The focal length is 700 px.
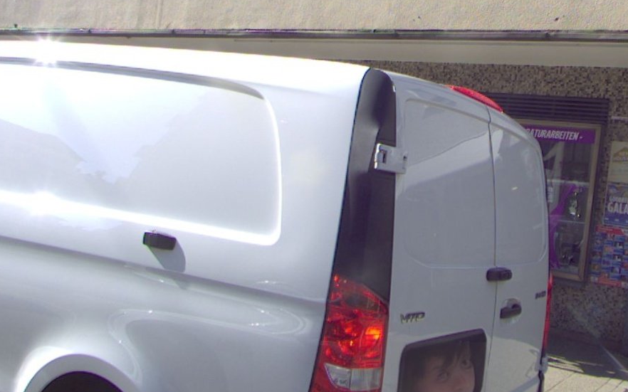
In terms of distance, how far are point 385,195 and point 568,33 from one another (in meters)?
6.38

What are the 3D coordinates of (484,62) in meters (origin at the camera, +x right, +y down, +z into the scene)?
(2.01, -1.51, 8.05)

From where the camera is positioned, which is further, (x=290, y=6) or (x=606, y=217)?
(x=290, y=6)

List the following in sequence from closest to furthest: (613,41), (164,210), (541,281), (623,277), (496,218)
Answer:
1. (164,210)
2. (496,218)
3. (541,281)
4. (613,41)
5. (623,277)

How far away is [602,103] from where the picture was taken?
7.29 meters

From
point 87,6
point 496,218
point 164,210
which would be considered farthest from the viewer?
point 87,6

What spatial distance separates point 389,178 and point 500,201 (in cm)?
81

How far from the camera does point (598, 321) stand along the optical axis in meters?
7.23

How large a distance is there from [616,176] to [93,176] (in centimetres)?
610

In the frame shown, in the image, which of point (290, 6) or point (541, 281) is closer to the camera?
point (541, 281)

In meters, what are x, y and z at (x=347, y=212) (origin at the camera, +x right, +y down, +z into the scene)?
(0.10, 0.04, 1.98)

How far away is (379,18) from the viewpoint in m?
9.07

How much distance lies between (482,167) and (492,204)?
0.45 feet

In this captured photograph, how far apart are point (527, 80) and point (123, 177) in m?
6.25

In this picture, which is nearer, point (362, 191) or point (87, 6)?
point (362, 191)

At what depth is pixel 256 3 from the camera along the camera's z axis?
34.1ft

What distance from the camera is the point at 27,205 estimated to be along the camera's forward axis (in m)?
2.74

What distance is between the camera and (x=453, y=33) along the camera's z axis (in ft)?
27.6

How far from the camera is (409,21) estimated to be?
8.80 metres

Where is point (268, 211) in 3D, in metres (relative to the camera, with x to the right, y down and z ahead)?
(-0.13, 0.04, 2.15)

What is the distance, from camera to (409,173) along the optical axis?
2044 millimetres

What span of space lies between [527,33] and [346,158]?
5.25 metres

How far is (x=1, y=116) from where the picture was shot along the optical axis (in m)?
2.99
